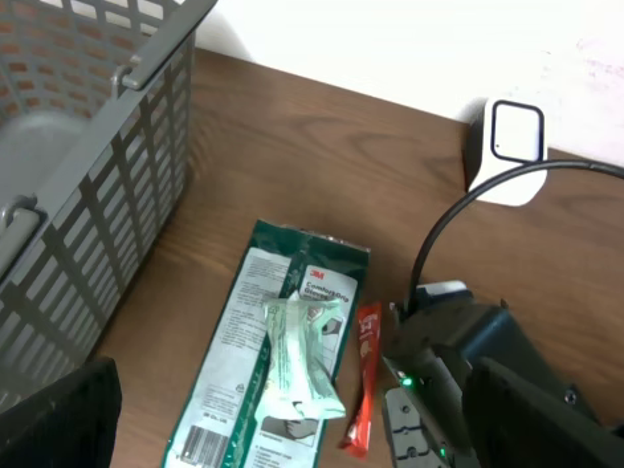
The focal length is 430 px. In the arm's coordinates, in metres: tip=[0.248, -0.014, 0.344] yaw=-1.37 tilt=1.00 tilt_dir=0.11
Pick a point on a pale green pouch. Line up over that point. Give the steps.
Pale green pouch: pixel (300, 394)
Going straight down, the gripper lands at: (227, 461)
Error right in the image ≈ 0.060 m
Error up in the image ≈ 0.053 m
Image right, in the arm's axes = (cos(yaw), sin(yaw)) = (cos(-1.37), sin(-1.37)) = (0.199, -0.980)
Image up, in the arm's axes = (-sin(yaw), cos(yaw)) = (0.980, 0.199)
Move = error right · image right + error up · image up = 0.060 · (0.199, -0.980) + 0.053 · (0.980, 0.199) = (0.064, -0.048) m
Goal = tip + move = (0.248, -0.014) + (0.064, -0.048) = (0.312, -0.062) m
Distance to move = √(0.064² + (-0.048)²) = 0.080 m
Lined up to begin with (within 0.02 m)? 0.080 ≥ 0.02, so no
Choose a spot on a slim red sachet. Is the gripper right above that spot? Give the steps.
Slim red sachet: pixel (355, 442)
Going straight down, the gripper lands at: (227, 461)
Error right in the image ≈ 0.117 m
Error up in the image ≈ 0.017 m
Image right, in the arm's axes = (cos(yaw), sin(yaw)) = (cos(-1.37), sin(-1.37)) = (0.199, -0.980)
Image up, in the arm's axes = (-sin(yaw), cos(yaw)) = (0.980, 0.199)
Move = error right · image right + error up · image up = 0.117 · (0.199, -0.980) + 0.017 · (0.980, 0.199) = (0.040, -0.111) m
Goal = tip + move = (0.248, -0.014) + (0.040, -0.111) = (0.288, -0.125) m
Distance to move = √(0.040² + (-0.111)²) = 0.118 m
Lined up (within 0.02 m)? 0.118 ≥ 0.02, so no
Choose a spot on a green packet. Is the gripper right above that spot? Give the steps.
Green packet: pixel (302, 261)
Going straight down, the gripper lands at: (227, 461)
Error right in the image ≈ 0.068 m
Error up in the image ≈ 0.205 m
Image right, in the arm's axes = (cos(yaw), sin(yaw)) = (cos(-1.37), sin(-1.37)) = (0.199, -0.980)
Image up, in the arm's axes = (-sin(yaw), cos(yaw)) = (0.980, 0.199)
Move = error right · image right + error up · image up = 0.068 · (0.199, -0.980) + 0.205 · (0.980, 0.199) = (0.214, -0.026) m
Goal = tip + move = (0.248, -0.014) + (0.214, -0.026) = (0.462, -0.040) m
Distance to move = √(0.214² + (-0.026)²) = 0.216 m
Lined up (within 0.02 m)? 0.216 ≥ 0.02, so no
